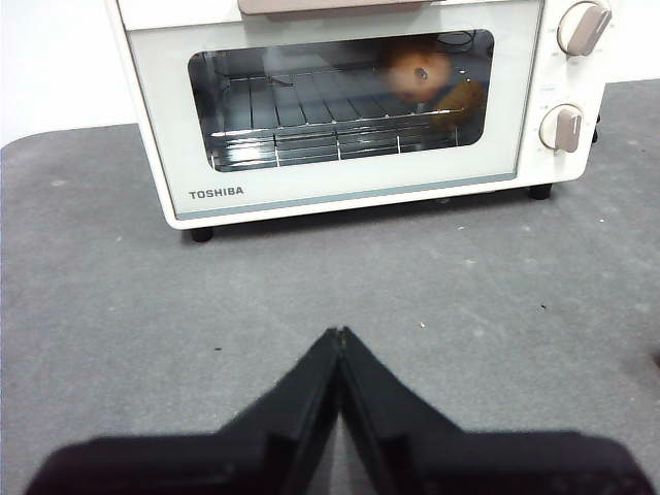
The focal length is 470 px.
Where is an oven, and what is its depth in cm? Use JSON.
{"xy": [507, 92], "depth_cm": 36.4}
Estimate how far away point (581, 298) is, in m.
0.323
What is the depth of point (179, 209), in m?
0.371
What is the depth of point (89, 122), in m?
0.693
